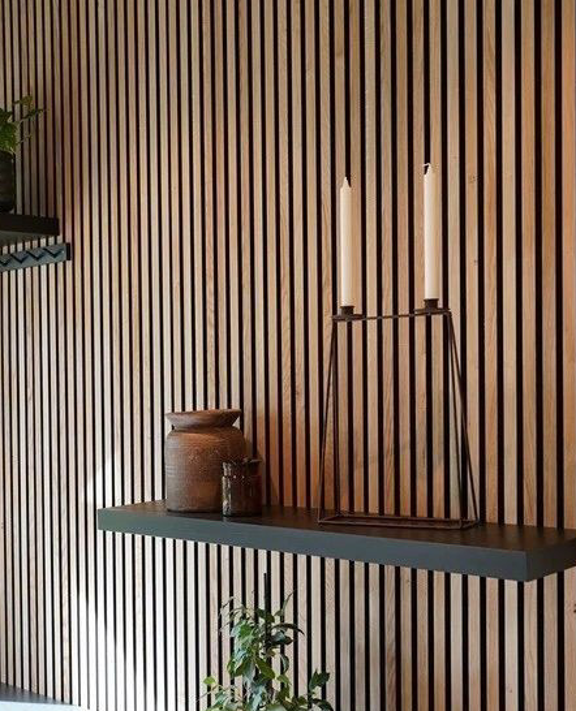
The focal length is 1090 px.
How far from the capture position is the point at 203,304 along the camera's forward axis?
2.71 m

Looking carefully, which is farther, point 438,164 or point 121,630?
point 121,630

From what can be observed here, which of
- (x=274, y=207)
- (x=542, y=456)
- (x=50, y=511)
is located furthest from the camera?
(x=50, y=511)

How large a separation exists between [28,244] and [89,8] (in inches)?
27.6

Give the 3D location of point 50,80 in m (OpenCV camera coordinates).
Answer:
(-0.69, -0.80, 3.14)

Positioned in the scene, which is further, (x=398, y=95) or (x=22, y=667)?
(x=22, y=667)

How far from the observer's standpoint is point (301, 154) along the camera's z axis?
98.4 inches

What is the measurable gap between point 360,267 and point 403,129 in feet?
0.99

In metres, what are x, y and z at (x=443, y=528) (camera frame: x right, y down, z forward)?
(0.28, 0.32, 2.06)

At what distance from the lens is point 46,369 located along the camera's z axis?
3.17m

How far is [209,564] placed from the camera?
2680mm

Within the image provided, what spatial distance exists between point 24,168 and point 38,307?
1.40ft

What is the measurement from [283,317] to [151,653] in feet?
3.21

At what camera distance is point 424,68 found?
89.8 inches

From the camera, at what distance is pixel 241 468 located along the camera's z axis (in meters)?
2.34

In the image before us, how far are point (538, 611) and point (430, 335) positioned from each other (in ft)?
1.88

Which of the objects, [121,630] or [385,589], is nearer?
[385,589]

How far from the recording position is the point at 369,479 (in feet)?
7.73

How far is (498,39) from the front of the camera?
2168 millimetres

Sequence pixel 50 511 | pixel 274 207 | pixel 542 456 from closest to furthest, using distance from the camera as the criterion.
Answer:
pixel 542 456 < pixel 274 207 < pixel 50 511

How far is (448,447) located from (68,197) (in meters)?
1.45

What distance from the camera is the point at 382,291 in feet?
7.67

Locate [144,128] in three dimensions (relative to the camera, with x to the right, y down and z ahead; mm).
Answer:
(-381, -599, 2868)
